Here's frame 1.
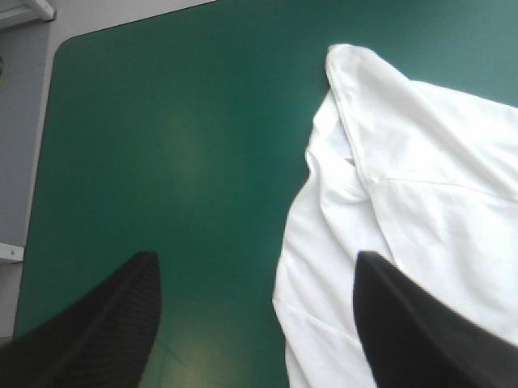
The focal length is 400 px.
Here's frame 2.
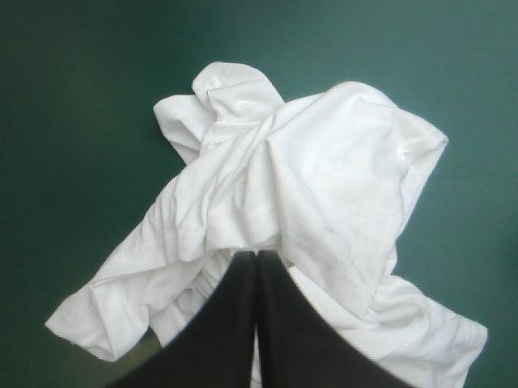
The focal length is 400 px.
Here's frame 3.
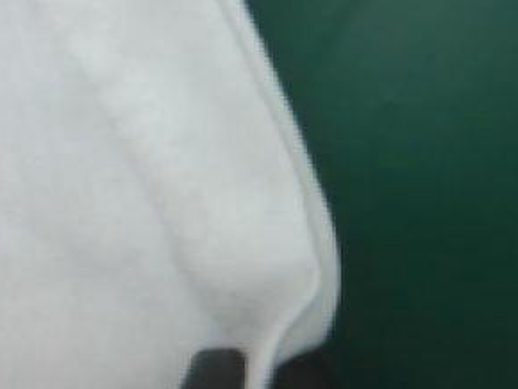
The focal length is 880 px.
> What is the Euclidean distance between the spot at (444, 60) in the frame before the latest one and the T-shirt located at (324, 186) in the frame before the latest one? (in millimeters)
about 164 mm
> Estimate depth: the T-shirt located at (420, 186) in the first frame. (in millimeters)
about 381 mm
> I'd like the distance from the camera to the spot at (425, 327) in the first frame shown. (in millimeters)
about 77 mm
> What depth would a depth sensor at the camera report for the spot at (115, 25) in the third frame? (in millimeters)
about 106 mm
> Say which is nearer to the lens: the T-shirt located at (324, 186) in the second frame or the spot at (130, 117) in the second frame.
the T-shirt located at (324, 186) in the second frame
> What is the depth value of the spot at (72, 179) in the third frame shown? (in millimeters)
about 112 mm
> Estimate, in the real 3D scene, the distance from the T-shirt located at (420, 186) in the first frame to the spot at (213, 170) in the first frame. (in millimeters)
about 223 mm
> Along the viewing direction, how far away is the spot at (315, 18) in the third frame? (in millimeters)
about 104 mm
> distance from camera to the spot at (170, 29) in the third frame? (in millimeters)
about 106 mm
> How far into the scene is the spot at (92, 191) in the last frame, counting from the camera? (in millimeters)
about 112 mm
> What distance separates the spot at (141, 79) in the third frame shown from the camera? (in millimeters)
about 108 mm
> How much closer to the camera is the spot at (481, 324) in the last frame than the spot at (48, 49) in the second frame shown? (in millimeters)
254 mm
